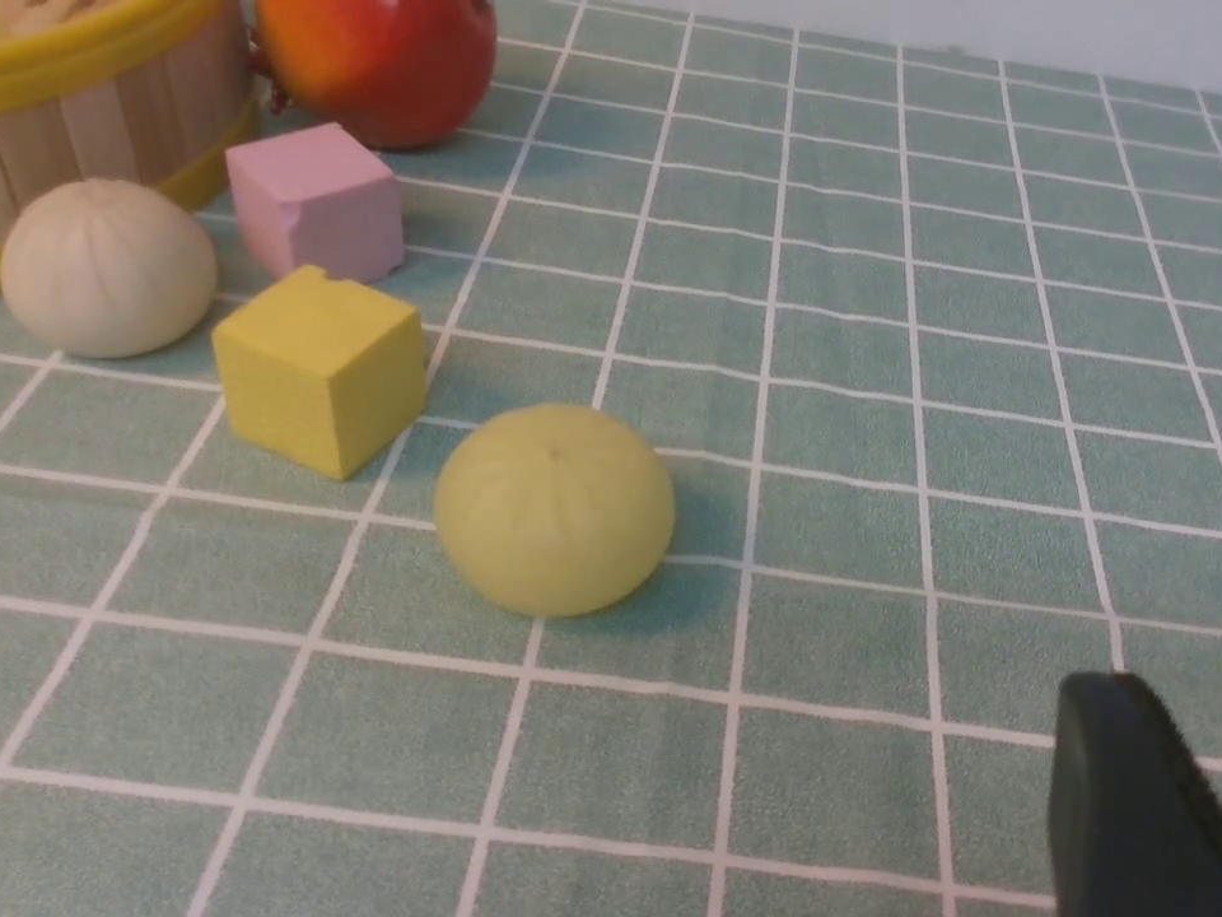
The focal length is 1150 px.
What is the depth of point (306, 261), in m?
0.338
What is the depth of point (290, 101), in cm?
40.7
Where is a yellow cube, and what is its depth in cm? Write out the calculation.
Position in the image: (320, 345)
Edges: (219, 324), (420, 413)
Apparent size = sqrt((420 - 219)**2 + (413 - 324)**2) = 220 px
Actual size ~ 5.4 cm
Distance = focal length * actual size / apparent size = 1150 * 5.4 / 220 = 28.2 cm
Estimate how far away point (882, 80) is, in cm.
52.0
